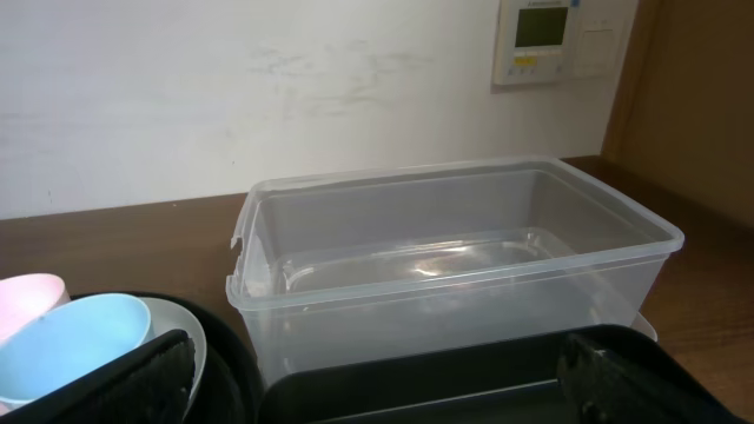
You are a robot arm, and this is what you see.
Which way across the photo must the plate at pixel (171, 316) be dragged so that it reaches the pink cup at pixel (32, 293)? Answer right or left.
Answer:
left
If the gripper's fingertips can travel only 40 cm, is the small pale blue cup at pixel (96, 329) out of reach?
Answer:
no
